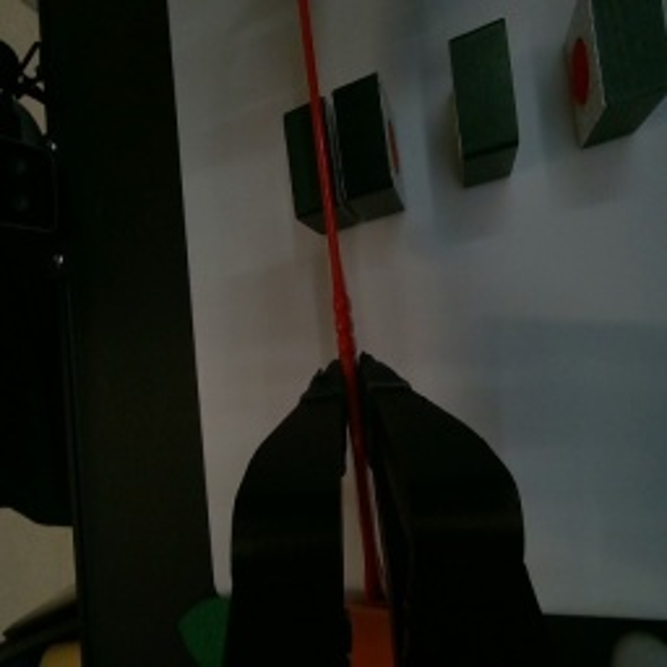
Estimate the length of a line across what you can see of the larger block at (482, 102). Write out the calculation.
True size ≈ 2.0 cm
Endpoints: (458, 105), (515, 99)
Apparent size = √((515 - 458)² + (105 - 99)²) = 57 px
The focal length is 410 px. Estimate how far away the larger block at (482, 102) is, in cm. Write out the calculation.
Distance = focal length × true size / apparent size = 410 × 2.0 / 57 = 14.4 cm
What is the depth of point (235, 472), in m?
0.236
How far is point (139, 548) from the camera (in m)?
0.261
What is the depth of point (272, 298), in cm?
22.9
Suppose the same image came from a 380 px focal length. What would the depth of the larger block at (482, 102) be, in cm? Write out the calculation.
Distance = focal length × true size / apparent size = 380 × 2.0 / 57 = 13.3 cm
